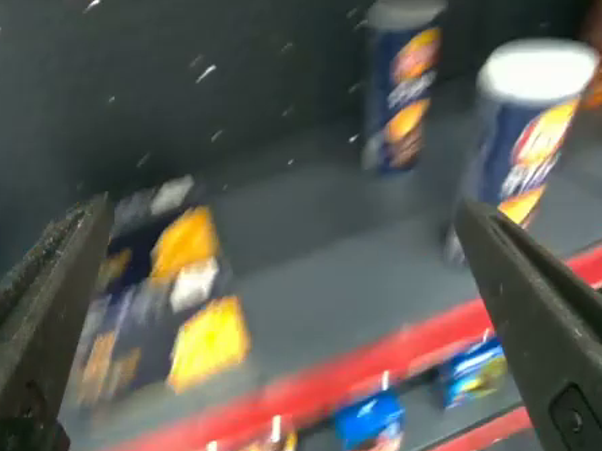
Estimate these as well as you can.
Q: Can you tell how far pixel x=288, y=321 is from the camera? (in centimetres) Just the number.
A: 44.0
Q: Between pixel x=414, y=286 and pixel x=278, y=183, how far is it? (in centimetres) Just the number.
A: 21.2
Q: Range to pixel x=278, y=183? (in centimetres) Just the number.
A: 56.9
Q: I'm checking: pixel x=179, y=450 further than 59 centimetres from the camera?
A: No.
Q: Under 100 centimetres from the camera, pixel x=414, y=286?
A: Yes.
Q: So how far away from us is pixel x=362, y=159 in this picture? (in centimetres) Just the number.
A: 60.1
